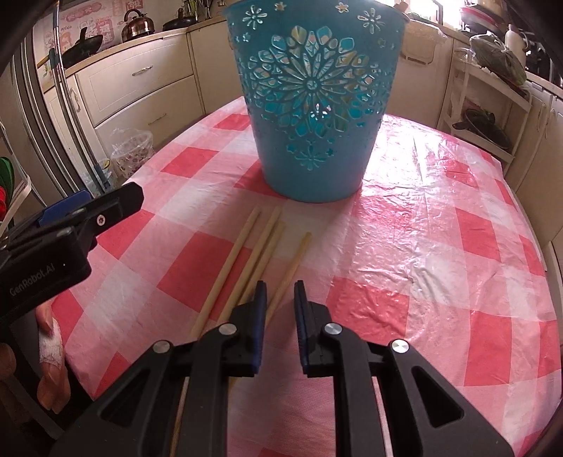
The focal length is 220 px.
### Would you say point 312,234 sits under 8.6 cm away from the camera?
No

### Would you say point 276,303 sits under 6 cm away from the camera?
No

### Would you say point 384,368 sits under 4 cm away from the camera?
No

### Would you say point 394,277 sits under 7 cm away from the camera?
No

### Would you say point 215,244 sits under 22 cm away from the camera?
Yes

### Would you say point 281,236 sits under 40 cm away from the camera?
Yes

